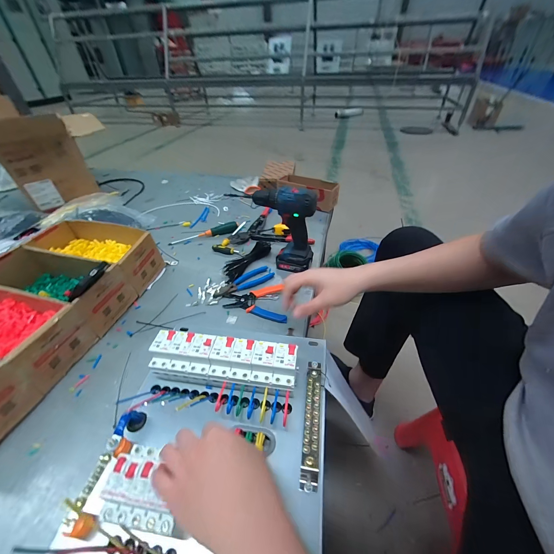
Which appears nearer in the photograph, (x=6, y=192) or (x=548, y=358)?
(x=548, y=358)

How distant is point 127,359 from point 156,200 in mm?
872

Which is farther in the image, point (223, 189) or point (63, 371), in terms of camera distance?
point (223, 189)

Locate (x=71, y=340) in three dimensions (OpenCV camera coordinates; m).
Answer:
(-0.394, 0.122, 0.498)

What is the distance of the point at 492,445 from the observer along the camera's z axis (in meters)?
0.398

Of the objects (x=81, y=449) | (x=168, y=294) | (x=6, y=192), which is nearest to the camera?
(x=81, y=449)

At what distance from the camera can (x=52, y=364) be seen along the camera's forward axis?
471mm

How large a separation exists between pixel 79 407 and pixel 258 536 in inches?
16.11

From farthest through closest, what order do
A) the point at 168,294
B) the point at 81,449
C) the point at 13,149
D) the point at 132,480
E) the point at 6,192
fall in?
1. the point at 6,192
2. the point at 13,149
3. the point at 168,294
4. the point at 81,449
5. the point at 132,480

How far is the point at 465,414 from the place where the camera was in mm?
443

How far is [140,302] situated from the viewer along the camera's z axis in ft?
2.116

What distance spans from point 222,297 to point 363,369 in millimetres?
463

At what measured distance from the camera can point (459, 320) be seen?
1.839 ft

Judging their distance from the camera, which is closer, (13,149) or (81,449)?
(81,449)

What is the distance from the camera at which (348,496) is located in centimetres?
67.4

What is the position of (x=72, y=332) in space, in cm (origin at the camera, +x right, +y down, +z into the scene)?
(-39.1, 10.7, 49.5)

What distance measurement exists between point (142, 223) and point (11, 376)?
626 mm

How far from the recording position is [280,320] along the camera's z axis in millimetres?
575

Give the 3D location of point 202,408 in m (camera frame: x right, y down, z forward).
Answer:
(-0.121, 0.213, 0.421)

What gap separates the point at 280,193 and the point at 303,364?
0.372 m

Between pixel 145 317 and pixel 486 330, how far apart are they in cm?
74.7

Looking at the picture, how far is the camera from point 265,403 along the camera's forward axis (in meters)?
0.429

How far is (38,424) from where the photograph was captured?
43.7 centimetres
